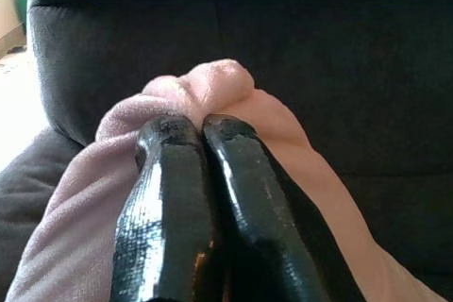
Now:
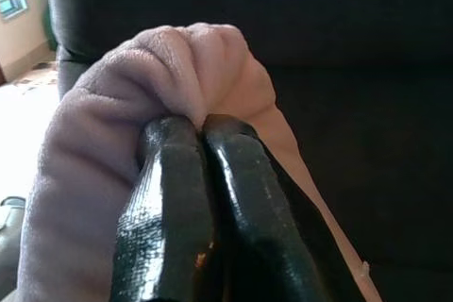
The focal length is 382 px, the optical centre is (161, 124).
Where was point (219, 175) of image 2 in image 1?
on the gripper
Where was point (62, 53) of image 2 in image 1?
out of view
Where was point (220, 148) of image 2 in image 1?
on the gripper
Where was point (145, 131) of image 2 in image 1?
moved
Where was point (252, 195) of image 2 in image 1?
on the gripper
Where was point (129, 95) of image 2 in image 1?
moved
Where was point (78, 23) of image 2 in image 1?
out of view
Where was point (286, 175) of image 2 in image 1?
on the gripper
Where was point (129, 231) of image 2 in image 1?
on the gripper
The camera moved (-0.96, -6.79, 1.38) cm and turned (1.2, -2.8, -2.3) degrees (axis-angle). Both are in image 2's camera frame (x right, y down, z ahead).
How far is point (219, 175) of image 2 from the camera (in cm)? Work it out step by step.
Match in image 1: it moves with the camera, so can't triangulate
Depth by eye ≈ 7.0 cm
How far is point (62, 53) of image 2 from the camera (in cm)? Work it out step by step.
Match in image 1: out of view, so can't triangulate
Depth by eye ≈ 48.9 cm
